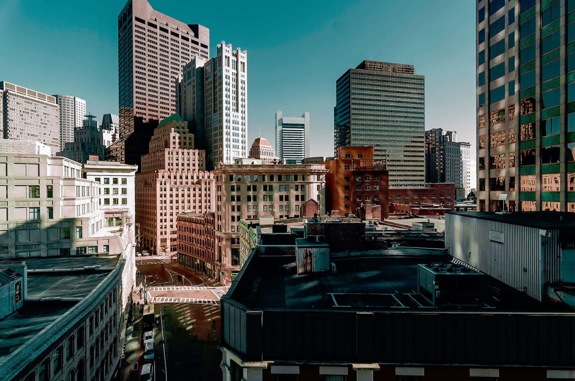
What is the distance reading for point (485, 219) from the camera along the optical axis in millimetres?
20750

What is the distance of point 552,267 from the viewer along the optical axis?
15.7 metres

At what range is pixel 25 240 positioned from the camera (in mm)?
41906

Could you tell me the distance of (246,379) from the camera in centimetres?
1394

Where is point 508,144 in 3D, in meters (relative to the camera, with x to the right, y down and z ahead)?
(30.67, -6.37, 42.69)

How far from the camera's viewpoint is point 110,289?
32844 millimetres

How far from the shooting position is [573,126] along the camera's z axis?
113 feet

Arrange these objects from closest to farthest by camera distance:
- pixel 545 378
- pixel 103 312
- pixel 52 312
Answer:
pixel 545 378, pixel 52 312, pixel 103 312

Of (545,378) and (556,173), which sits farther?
(556,173)

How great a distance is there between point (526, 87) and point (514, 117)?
154 inches

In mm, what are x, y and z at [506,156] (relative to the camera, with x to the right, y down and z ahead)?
(30744, -4809, 43188)

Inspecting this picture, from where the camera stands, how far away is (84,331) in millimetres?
25906

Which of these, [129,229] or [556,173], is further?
[129,229]

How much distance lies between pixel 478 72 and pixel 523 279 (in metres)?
42.3

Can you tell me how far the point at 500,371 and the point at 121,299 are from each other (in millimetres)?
45677

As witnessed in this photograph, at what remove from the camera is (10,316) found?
2194 centimetres

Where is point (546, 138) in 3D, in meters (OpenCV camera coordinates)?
(31.56, -6.28, 37.50)

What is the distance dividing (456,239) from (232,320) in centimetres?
1970

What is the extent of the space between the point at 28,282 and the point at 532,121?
60.0m

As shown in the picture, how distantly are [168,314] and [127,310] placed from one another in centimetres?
882

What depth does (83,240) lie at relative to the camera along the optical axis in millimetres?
44875

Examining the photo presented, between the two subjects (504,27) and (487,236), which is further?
(504,27)

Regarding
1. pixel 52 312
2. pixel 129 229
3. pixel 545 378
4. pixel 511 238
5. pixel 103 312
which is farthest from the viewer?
pixel 129 229
